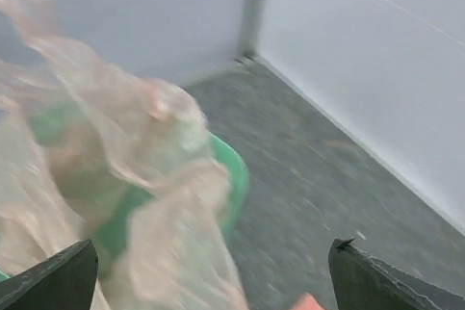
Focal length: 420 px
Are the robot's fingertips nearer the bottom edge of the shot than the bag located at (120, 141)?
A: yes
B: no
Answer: A
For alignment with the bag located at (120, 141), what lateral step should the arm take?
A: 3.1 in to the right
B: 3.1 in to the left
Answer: B
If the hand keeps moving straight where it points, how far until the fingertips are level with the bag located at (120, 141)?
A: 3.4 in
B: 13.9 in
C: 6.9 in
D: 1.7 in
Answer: C
